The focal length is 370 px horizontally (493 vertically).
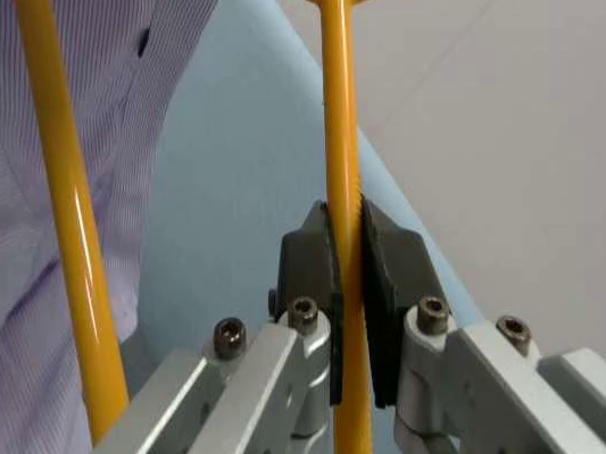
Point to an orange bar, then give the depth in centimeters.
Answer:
(341,126), 12.5 centimeters

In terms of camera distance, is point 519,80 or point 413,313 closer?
point 413,313

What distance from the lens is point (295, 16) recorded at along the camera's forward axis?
65.1 centimetres

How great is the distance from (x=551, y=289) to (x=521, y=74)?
242 mm

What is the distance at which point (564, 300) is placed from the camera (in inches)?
19.98

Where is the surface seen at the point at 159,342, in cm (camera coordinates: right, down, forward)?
(-20.1, 12.2, 51.9)

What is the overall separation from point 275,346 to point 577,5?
25.82 inches

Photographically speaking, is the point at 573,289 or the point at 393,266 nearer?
the point at 393,266

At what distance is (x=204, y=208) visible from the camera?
1.745 feet

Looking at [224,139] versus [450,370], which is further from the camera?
[224,139]

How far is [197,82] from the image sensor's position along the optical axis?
0.558 m

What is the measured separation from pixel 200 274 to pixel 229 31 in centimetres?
27.6

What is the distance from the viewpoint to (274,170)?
1.703ft

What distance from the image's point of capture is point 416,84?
591mm

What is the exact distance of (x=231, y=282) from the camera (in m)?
0.510

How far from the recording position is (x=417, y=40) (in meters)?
0.590

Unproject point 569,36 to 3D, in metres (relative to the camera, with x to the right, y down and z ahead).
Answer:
(0.386, -0.207, 0.524)

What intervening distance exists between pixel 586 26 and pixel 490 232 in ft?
0.840
